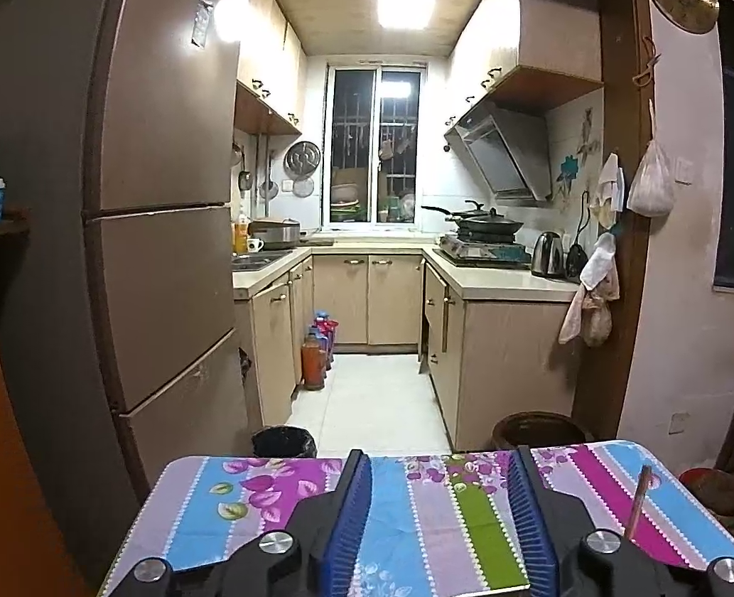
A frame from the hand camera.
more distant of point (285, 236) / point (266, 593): point (285, 236)
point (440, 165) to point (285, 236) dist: 1.4 meters
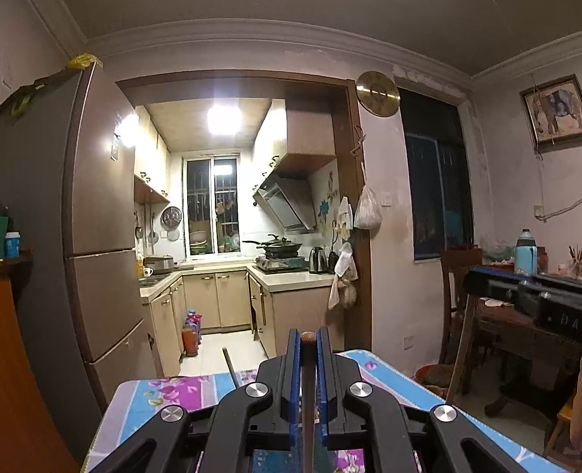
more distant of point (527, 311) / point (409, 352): point (409, 352)
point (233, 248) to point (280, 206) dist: 1.2 meters
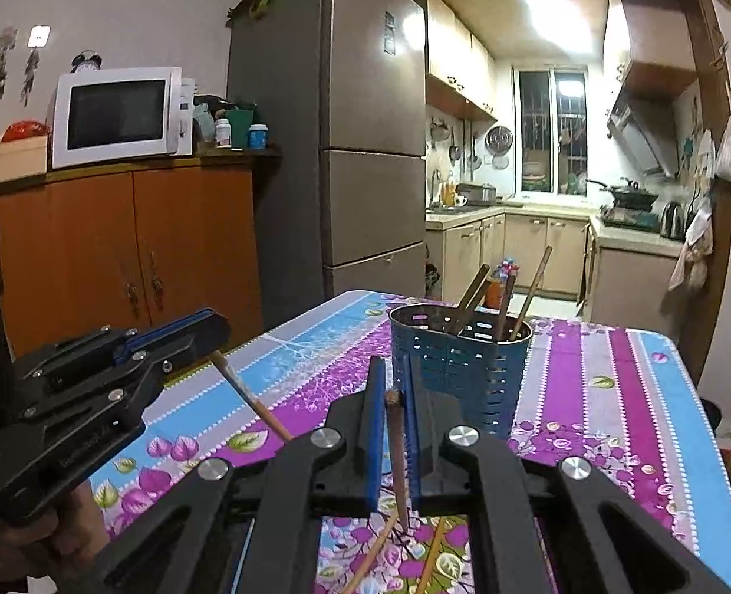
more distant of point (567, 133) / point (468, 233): point (567, 133)
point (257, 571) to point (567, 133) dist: 3.9 meters
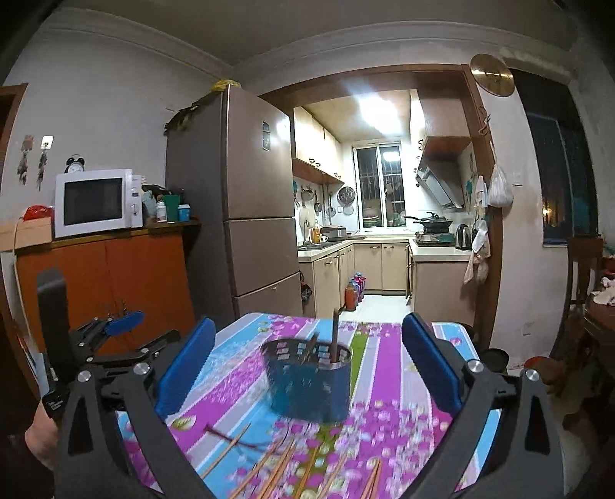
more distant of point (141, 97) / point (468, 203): point (468, 203)
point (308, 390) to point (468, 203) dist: 2.1 meters
